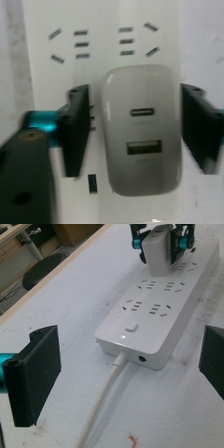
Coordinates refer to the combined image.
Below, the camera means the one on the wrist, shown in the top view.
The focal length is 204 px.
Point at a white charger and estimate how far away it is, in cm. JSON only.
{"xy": [142, 130], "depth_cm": 9.4}
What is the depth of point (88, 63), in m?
0.116
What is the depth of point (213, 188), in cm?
15.8
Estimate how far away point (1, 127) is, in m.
0.149
